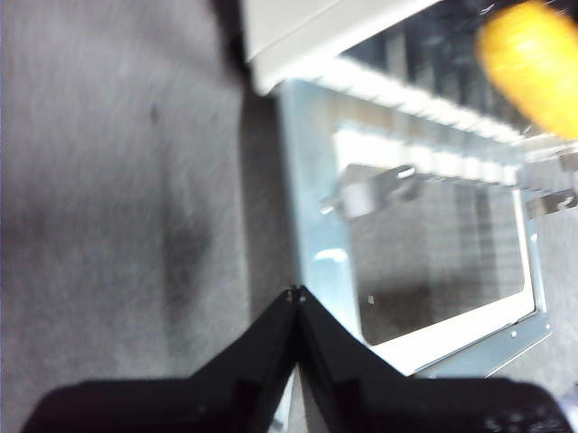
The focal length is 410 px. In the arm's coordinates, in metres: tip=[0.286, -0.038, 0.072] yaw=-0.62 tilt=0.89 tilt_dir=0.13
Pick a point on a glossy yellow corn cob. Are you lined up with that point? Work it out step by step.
Glossy yellow corn cob: at (528, 41)
Going straight down, the gripper lands at: (185, 311)
Offset right in the picture ≈ 0.112 m
Offset up in the picture ≈ 0.123 m
Picture right, in the arm's axes = (cos(yaw), sin(yaw)) = (cos(-0.62), sin(-0.62)) = (0.814, -0.581)
Picture up, in the arm's axes = (-sin(yaw), cos(yaw)) = (0.581, 0.814)
Move = offset right × picture right + offset up × picture up = 0.112 × (0.814, -0.581) + 0.123 × (0.581, 0.814) = (0.163, 0.035) m
Target = tip + move = (0.286, -0.038) + (0.163, 0.035) = (0.449, -0.003) m
Distance to move = √(0.163² + 0.035²) = 0.167 m
Lined up (within 0.02 m)? 0.167 ≥ 0.02, so no
